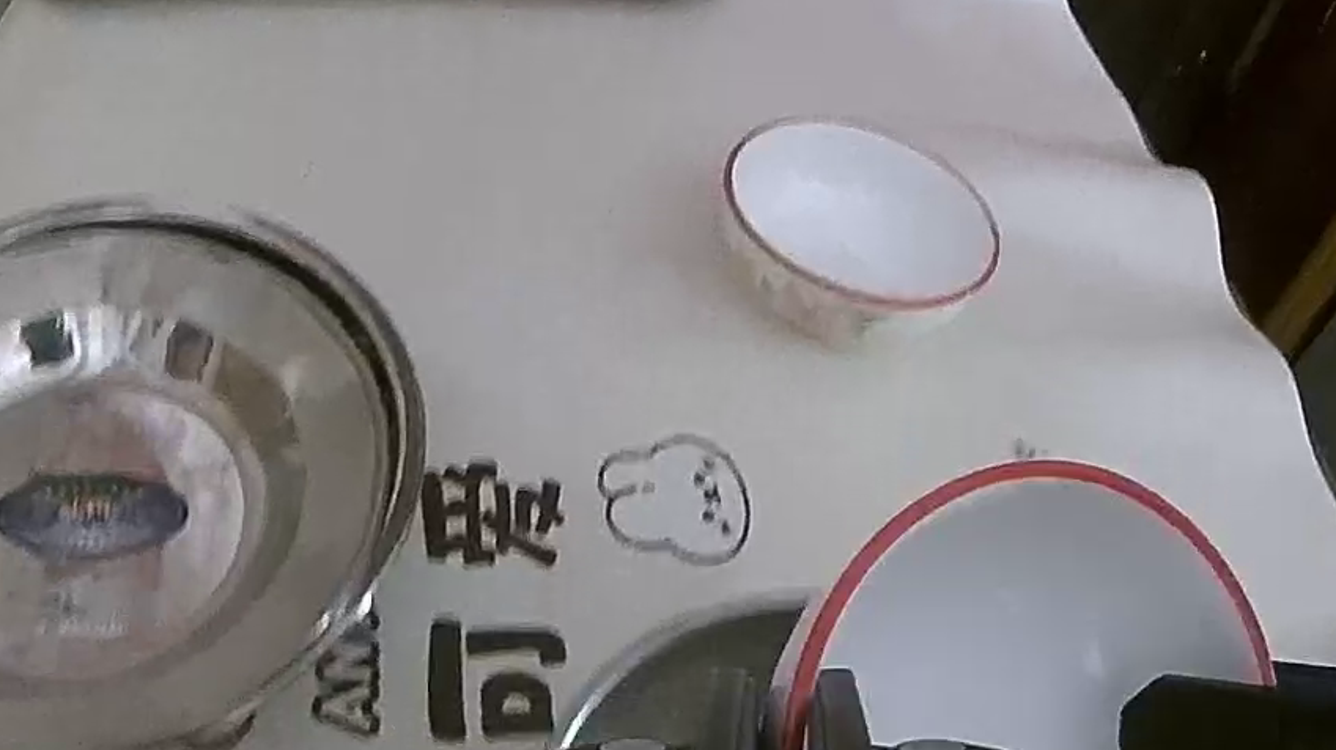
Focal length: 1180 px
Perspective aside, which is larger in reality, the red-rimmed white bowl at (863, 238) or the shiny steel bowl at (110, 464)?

the shiny steel bowl

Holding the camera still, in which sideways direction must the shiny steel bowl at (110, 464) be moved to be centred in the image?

right

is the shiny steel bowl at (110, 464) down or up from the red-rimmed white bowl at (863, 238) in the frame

down

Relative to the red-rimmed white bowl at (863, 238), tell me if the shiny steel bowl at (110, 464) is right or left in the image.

left

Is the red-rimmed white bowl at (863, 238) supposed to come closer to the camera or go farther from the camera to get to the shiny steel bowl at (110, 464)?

closer

